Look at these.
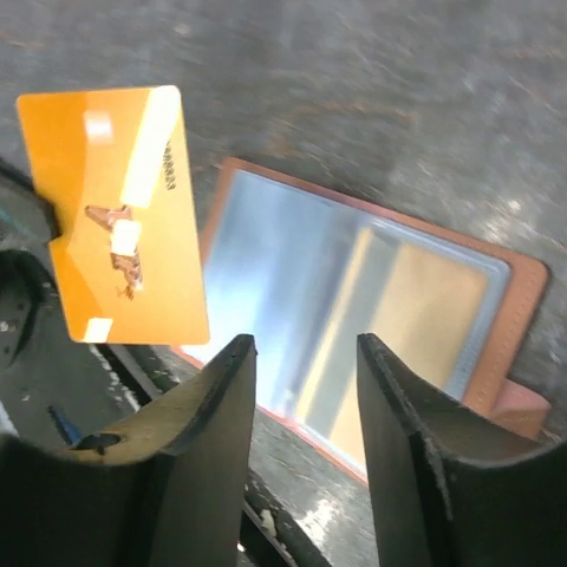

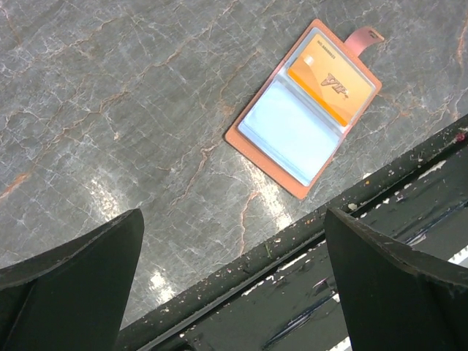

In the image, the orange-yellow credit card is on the right.
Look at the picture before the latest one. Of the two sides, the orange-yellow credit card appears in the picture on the left.
